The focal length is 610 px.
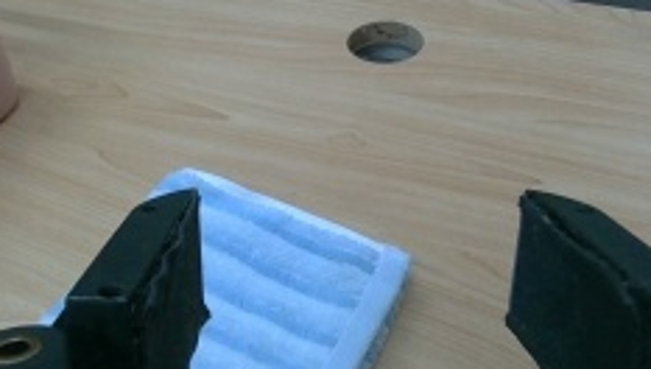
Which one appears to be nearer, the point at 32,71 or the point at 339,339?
the point at 339,339

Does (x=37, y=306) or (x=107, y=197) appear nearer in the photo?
(x=37, y=306)

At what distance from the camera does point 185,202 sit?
9.3 cm

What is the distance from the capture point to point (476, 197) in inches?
11.73

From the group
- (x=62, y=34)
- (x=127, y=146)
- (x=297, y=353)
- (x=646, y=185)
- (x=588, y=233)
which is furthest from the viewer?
(x=62, y=34)

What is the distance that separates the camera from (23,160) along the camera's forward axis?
0.338 metres

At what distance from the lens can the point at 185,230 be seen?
3.50 inches

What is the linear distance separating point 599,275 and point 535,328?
2.0cm

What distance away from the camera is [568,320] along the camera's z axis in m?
0.084

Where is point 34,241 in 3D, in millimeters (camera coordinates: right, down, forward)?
(-143, 28, 294)

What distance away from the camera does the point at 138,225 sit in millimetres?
87

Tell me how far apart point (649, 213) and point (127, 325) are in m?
0.278

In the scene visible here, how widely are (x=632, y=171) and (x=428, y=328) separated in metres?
0.139

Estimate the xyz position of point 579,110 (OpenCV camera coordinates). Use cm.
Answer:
(14.0, -4.1, 33.9)

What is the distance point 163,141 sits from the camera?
1.122 feet

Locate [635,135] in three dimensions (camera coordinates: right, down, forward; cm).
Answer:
(16.2, -2.5, 32.3)

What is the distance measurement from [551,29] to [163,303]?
14.95 inches

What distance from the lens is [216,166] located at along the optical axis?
32.5 cm

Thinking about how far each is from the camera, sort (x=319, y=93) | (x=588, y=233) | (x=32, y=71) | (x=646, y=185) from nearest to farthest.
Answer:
1. (x=588, y=233)
2. (x=646, y=185)
3. (x=319, y=93)
4. (x=32, y=71)

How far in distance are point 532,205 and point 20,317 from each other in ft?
0.799

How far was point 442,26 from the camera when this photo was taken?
40.7 centimetres

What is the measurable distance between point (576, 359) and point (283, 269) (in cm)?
17.9

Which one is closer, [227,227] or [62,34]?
[227,227]
